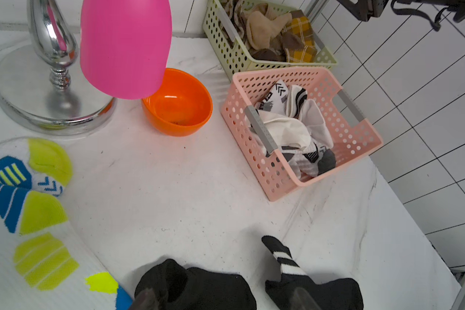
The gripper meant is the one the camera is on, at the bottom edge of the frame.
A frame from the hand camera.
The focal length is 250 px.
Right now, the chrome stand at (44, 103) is 0.339 meters from the gripper tips.
